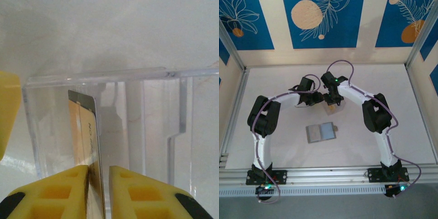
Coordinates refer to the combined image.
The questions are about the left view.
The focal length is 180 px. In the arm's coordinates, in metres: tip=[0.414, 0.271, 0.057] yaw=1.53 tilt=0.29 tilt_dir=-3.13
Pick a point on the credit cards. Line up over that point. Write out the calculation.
Credit cards: pixel (84, 132)
Spot straight below the gripper: (99, 173)
Offset right in the image ≈ -0.008 m
Offset up in the image ≈ 0.021 m
Image right, in the arm's axes = (cos(yaw), sin(yaw)) = (cos(1.53), sin(1.53)) = (0.041, 0.999)
Image up, in the arm's axes = (-sin(yaw), cos(yaw)) = (-0.999, 0.041)
Move = offset right × image right + offset up × image up = -0.008 × (0.041, 0.999) + 0.021 × (-0.999, 0.041) = (-0.021, -0.007) m
Goal = tip + move = (0.414, 0.271) + (-0.021, -0.007) = (0.393, 0.264) m
Distance to move = √((-0.021)² + (-0.007)²) = 0.022 m
Already lined up (within 0.02 m)? 0.022 ≥ 0.02, so no
